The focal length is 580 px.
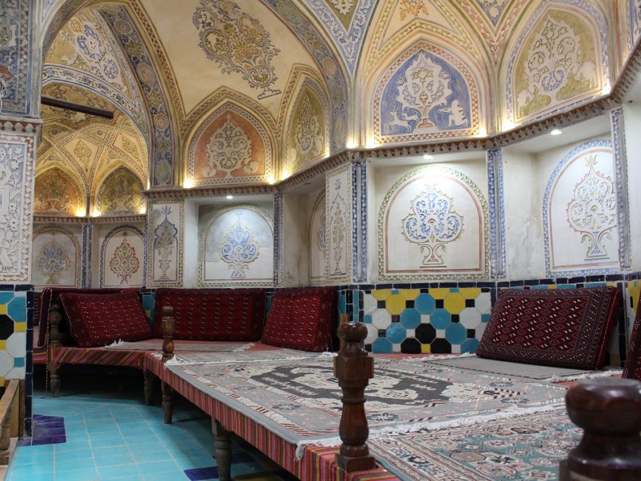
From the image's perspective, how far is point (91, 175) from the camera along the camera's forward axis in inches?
486

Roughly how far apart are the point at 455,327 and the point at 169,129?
5.19 m

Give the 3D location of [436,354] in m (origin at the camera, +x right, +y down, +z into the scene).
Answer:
(1.26, 1.24, 6.32)

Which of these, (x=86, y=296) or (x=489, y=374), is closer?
(x=489, y=374)

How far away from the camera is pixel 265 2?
692cm

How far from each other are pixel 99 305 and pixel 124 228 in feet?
15.7

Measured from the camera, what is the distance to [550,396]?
11.6 feet

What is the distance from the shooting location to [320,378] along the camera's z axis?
14.9 feet

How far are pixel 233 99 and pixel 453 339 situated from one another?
4.76 meters

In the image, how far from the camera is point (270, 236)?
873 cm

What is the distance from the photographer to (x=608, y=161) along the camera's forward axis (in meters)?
5.59

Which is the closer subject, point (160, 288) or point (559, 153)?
point (559, 153)

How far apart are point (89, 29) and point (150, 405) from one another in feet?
16.4

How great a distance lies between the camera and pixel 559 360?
4.96m

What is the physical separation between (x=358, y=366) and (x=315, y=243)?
6249 mm

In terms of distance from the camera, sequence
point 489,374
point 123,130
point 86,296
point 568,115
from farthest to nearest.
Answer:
1. point 123,130
2. point 86,296
3. point 568,115
4. point 489,374

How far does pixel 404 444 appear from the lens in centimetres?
251

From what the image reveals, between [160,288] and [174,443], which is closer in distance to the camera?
[174,443]

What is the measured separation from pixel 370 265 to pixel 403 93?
81.5 inches

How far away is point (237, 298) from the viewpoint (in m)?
8.26

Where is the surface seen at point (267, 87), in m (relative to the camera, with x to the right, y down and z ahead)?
(-0.77, -2.19, 8.32)

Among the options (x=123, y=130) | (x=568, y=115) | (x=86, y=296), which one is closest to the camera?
(x=568, y=115)

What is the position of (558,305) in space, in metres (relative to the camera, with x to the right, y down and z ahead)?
(2.18, 0.59, 5.36)
